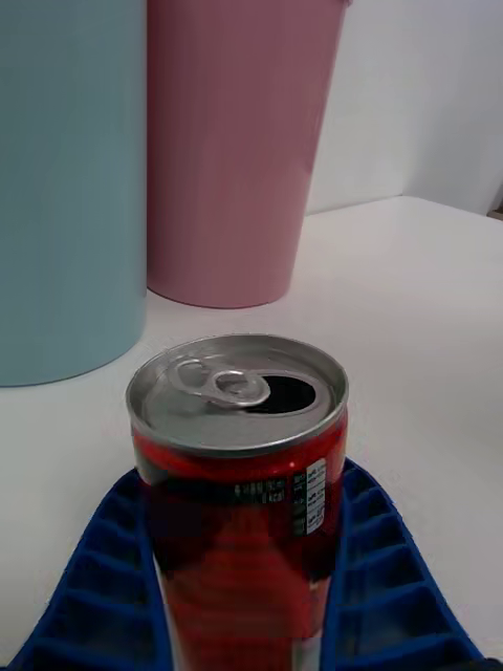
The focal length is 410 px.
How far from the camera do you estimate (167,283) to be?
1.144 ft

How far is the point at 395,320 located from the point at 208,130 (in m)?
0.220

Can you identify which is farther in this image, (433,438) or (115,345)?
(115,345)

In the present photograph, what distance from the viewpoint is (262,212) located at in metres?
0.311

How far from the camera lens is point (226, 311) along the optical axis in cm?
35.1

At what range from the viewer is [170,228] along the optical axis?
31.6 centimetres

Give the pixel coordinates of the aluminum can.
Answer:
(237, 461)

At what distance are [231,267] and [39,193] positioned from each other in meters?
0.162

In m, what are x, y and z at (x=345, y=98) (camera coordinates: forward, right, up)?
(0.545, 0.127, 0.320)

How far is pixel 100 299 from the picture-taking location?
9.58 inches

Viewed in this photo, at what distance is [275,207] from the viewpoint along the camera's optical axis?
0.315 m

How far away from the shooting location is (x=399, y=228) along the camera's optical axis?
611 millimetres

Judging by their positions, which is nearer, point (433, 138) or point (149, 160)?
point (149, 160)

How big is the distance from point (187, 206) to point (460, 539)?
26.3 centimetres

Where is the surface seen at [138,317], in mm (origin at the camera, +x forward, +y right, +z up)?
(289, -78, 14)

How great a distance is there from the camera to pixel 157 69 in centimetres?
25.7

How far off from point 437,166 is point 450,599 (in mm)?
859

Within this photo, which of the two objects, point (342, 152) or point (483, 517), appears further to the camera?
point (342, 152)
